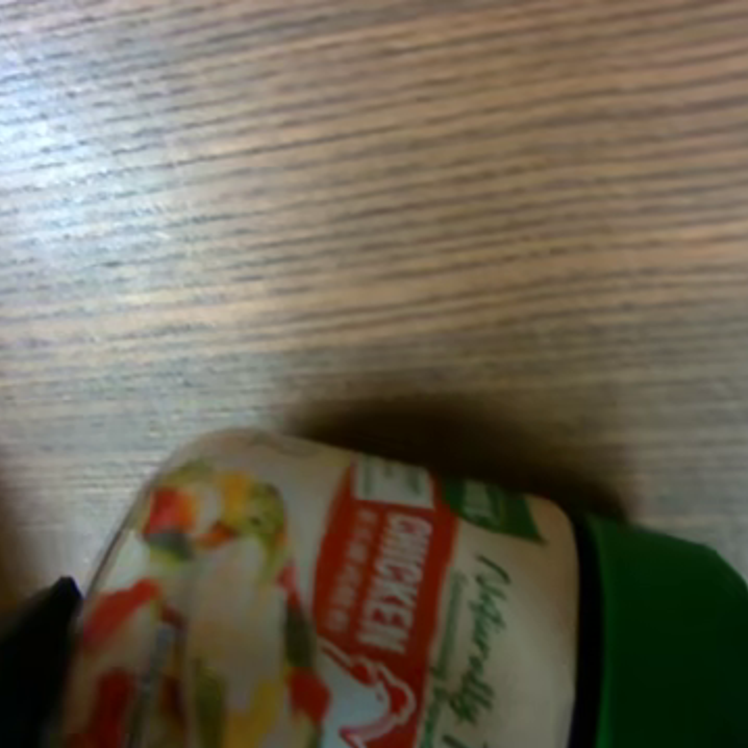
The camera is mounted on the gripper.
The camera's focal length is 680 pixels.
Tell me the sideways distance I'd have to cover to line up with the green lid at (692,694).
Right: 3.3 cm.
